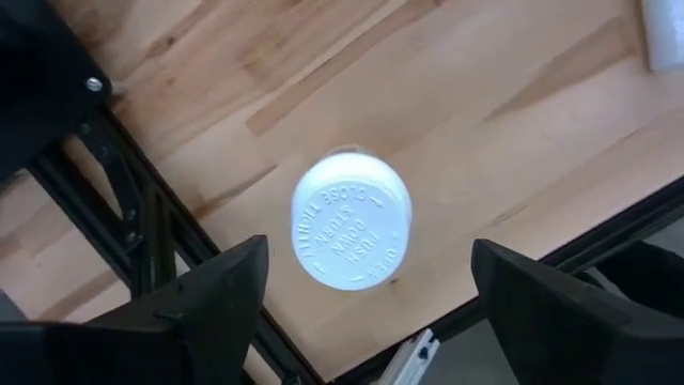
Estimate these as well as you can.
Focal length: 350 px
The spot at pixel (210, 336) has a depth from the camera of 70 mm.
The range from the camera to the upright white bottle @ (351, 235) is 149 mm.
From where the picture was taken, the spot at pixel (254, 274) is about 94 mm away.
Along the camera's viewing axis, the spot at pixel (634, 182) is 270 mm out.
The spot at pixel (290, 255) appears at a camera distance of 294 mm.
